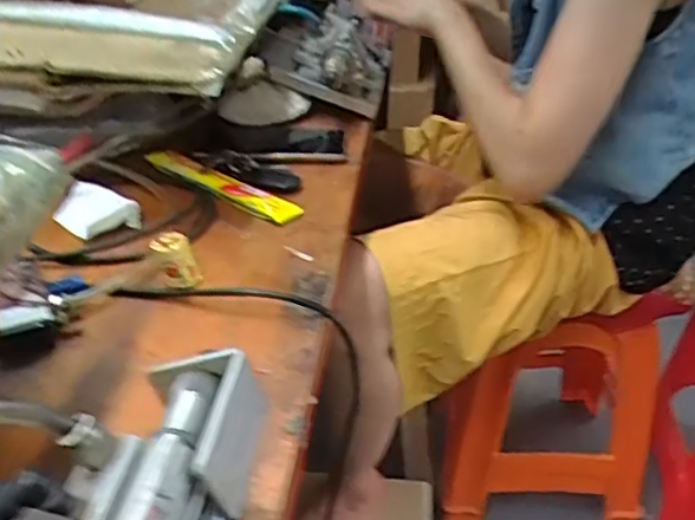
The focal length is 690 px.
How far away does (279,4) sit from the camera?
83.7 centimetres

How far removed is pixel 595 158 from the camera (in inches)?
29.76

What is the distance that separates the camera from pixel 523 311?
2.634 ft

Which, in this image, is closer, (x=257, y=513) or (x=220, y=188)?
(x=257, y=513)

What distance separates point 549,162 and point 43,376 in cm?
72.2

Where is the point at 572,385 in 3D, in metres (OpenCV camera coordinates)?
(0.458, 0.256, 1.397)

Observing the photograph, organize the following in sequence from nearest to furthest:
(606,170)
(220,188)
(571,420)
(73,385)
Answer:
(73,385) → (220,188) → (606,170) → (571,420)

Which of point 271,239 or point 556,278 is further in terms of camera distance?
point 556,278

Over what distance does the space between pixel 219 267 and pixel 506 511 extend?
81.7 centimetres

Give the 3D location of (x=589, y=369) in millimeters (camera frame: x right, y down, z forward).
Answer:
(478, 216, 1361)

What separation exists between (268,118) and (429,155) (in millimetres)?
462

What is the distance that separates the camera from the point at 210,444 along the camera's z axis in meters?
0.29

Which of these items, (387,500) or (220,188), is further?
(387,500)

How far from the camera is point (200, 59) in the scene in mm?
633

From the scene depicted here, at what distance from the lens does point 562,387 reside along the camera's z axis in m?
1.40

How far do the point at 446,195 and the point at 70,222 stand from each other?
2.311 feet

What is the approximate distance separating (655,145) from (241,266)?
0.48 m

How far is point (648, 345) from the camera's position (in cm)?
103.9

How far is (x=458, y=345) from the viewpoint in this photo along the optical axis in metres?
0.79

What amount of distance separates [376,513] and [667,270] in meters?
0.51

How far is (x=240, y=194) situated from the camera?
658 mm

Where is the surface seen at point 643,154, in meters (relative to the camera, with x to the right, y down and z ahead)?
(0.326, -0.116, 0.756)

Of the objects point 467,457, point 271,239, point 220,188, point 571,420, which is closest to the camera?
point 271,239
